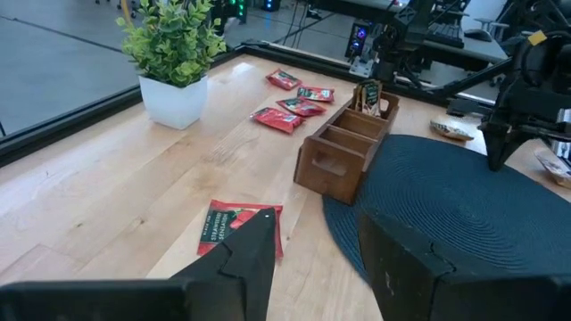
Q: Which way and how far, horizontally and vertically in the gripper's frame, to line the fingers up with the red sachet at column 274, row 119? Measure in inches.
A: 1.3 inches to the left and 1.4 inches down
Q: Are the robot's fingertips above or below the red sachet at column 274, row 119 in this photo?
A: below
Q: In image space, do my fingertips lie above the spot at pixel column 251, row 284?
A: yes
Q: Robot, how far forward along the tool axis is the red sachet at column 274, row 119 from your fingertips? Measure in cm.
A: 36.4 centimeters
